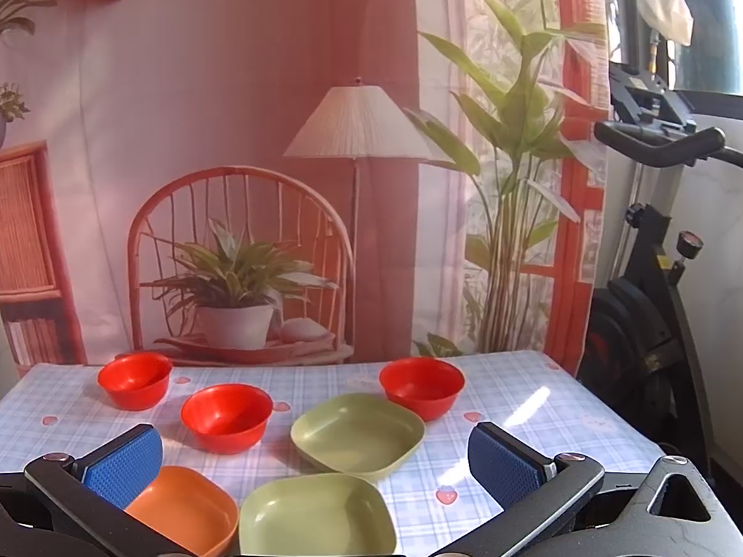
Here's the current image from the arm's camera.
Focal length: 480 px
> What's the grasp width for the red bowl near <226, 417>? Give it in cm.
11.2 cm
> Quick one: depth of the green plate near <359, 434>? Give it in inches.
23.5 in
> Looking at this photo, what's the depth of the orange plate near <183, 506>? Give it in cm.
48.2 cm
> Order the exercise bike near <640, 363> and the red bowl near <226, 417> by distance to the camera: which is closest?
the red bowl
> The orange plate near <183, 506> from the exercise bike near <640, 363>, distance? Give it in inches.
34.5 in
